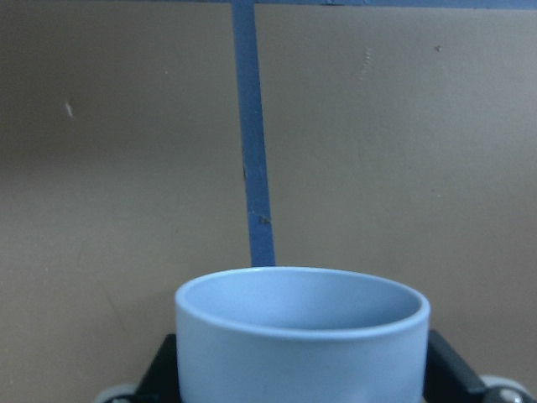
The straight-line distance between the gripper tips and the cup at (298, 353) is 6.7 cm.
